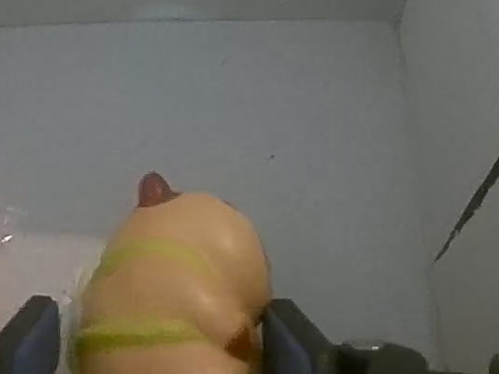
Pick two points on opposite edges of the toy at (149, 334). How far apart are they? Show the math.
Real size ~ 3.5 cm
Opposite edges: (73, 340), (257, 327)
Size in pixels = sqrt((257 - 73)**2 + (340 - 327)**2) = 184 px
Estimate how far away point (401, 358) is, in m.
0.092
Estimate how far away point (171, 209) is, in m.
0.149
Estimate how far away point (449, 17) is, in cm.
18.9
